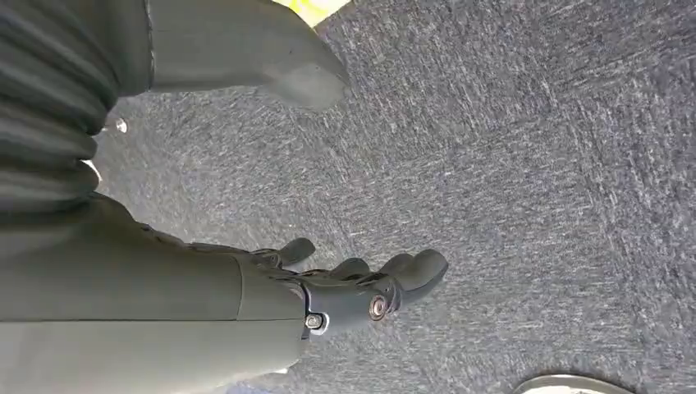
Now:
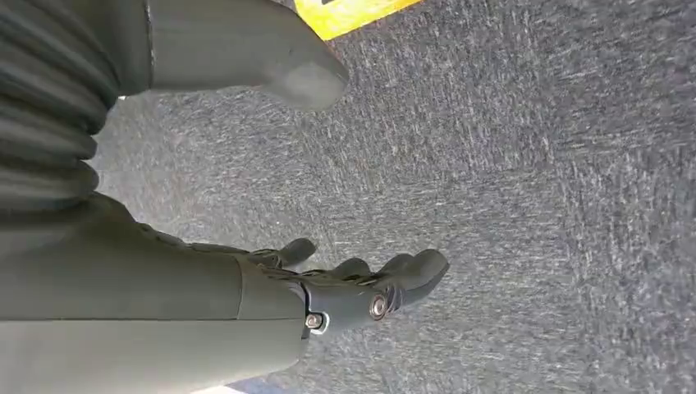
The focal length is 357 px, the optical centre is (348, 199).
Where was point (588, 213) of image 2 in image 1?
[604, 152]
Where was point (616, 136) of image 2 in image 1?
[619, 64]
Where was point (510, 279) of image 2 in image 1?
[535, 238]
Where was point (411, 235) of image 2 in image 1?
[425, 211]
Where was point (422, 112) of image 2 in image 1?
[414, 82]
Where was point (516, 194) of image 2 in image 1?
[525, 147]
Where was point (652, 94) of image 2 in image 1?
[648, 11]
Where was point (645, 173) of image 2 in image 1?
[657, 96]
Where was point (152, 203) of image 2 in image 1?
[166, 229]
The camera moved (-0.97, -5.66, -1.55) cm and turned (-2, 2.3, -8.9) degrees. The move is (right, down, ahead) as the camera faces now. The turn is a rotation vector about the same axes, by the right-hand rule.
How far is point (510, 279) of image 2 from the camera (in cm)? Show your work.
In image 1: (535, 238)
Lens distortion: small
With the camera's turn undone = (535, 238) rotated by (2, -2.3, 8.9) degrees = (509, 251)
Disparity in y = 251 − 279 = -28 px
Pixels from centre = 251 − 199 = 52 px
Depth = (focal length × move down − pixels from centre × move ahead) ÷ disparity = (357 × (-5.66) − 52 × (-1.55)) ÷ (-28) = (-2020.62 − (-80.6)) ÷ (-28) = -1940.02 ÷ (-28) = 69.3 cm
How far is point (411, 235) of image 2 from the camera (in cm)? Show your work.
In image 1: (425, 211)
Lens distortion: small
With the camera's turn undone = (425, 211) rotated by (2, -2.3, 8.9) degrees = (408, 209)
Disparity in y = 209 − 235 = -26 px
Pixels from centre = 209 − 199 = 10 px
Depth = (focal length × move down − pixels from centre × move ahead) ÷ disparity = (357 × (-5.66) − 10 × (-1.55)) ÷ (-26) = (-2020.62 − (-15.5)) ÷ (-26) = -2005.12 ÷ (-26) = 77.1 cm
